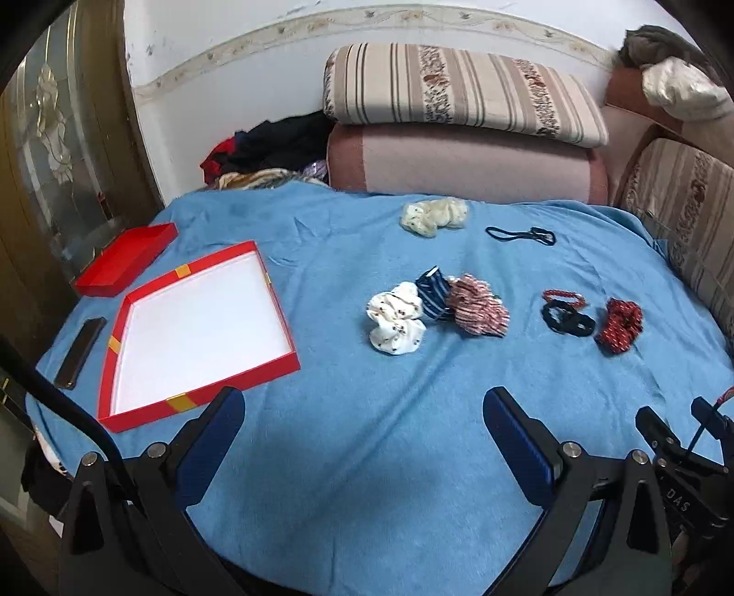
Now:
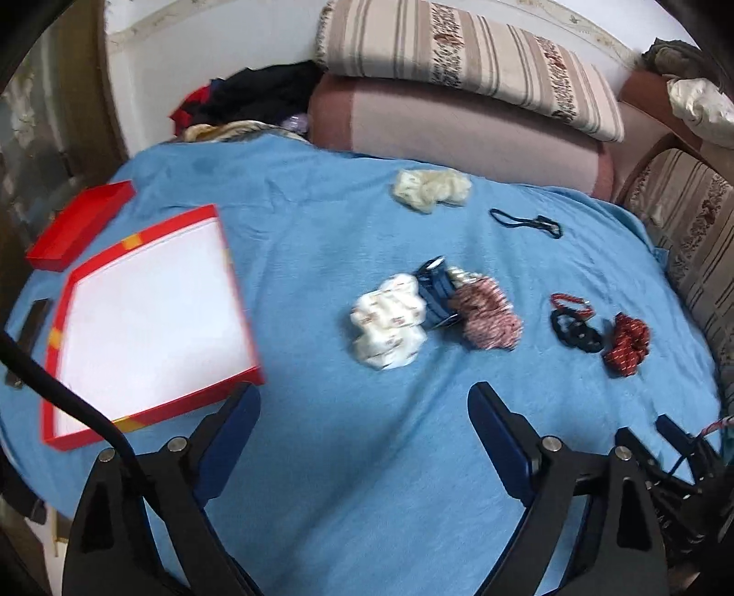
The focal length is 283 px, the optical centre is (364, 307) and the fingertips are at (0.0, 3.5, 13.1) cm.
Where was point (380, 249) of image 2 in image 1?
[390, 267]
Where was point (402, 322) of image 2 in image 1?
[404, 314]
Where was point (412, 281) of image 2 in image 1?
[412, 285]
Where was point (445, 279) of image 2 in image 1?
[441, 285]
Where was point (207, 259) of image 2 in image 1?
[250, 282]
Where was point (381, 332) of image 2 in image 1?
[388, 321]
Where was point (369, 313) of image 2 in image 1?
[378, 308]
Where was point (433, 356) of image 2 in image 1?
[435, 344]
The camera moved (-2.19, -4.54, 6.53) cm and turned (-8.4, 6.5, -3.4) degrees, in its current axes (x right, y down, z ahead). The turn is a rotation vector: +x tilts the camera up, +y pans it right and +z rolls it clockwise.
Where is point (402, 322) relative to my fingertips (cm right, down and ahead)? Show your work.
Same point in image 1: (404, 314)
Lens distortion: small
With the camera's turn undone = (404, 314) rotated by (8.4, -6.5, 3.4) degrees = (373, 274)
Shift in y = 274 − 322 = -48 px
Pixels from centre = 274 − 307 = -33 px
Depth = (focal length × move down − pixels from centre × move ahead) / shift = (283 × (-4.54) − (-33) × 6.53) / (-48) = (-1284.82 − (-215.49)) / (-48) = -1069.33 / (-48) = 22.3 cm
Right of the camera = (x − centre x) × depth / focal length = (402 − 364) × 22.3 / 283 = 3.0 cm
Down from the camera = (y − centre y) × depth / focal length = (322 − 307) × 22.3 / 283 = 1.2 cm
From the fingertips = (right, down, depth) − fingertips = (3.0, 1.2, 22.3) − (0.0, 3.5, 13.1) = (3.0, -2.3, 9.2) cm
Between the fingers? no
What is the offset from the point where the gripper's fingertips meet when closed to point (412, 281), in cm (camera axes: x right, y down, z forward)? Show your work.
Same point in image 1: (412, 285)
Lens distortion: small
With the camera's turn undone = (412, 285) rotated by (8.4, -6.5, 3.4) degrees = (383, 245)
Shift in y = 245 − 281 = -36 px
Pixels from centre = 245 − 307 = -62 px
Depth = (focal length × move down − pixels from centre × move ahead) / shift = (283 × (-4.54) − (-62) × 6.53) / (-36) = (-1284.82 − (-404.86)) / (-36) = -879.96 / (-36) = 24.4 cm
Right of the camera = (x − centre x) × depth / focal length = (412 − 364) × 24.4 / 283 = 4.1 cm
Down from the camera = (y − centre y) × depth / focal length = (281 − 307) × 24.4 / 283 = -2.2 cm
From the fingertips = (right, down, depth) − fingertips = (4.1, -2.2, 24.4) − (0.0, 3.5, 13.1) = (4.1, -5.7, 11.3) cm
Between the fingers? no
